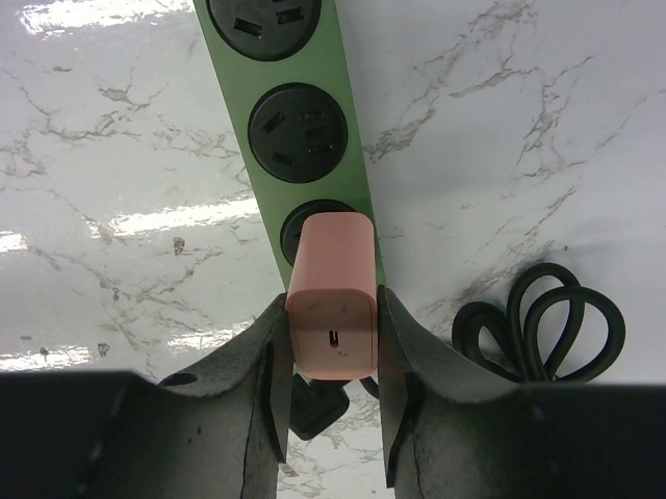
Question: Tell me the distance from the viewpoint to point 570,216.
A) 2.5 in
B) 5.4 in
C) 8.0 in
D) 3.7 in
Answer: C)

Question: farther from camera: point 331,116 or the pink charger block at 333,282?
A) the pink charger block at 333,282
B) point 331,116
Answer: B)

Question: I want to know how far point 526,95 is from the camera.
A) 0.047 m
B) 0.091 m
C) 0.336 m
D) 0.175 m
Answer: D)

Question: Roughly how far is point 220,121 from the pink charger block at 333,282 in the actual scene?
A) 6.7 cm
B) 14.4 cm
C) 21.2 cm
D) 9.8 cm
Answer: D)

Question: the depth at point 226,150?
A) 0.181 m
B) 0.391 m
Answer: A)

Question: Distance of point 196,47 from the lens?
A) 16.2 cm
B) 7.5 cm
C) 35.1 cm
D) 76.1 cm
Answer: A)

